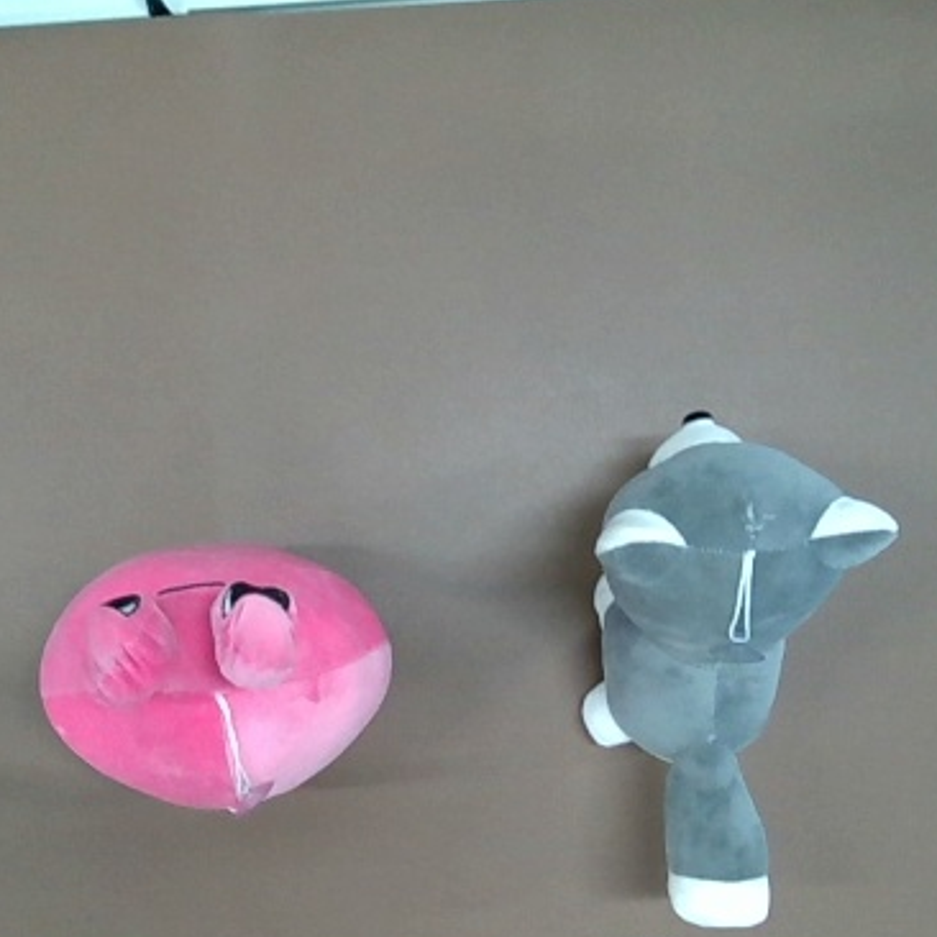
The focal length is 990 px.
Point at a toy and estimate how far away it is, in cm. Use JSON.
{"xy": [208, 672], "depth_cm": 46.9}
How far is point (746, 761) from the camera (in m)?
0.626
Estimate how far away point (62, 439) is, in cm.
62.3
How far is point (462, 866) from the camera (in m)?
0.636
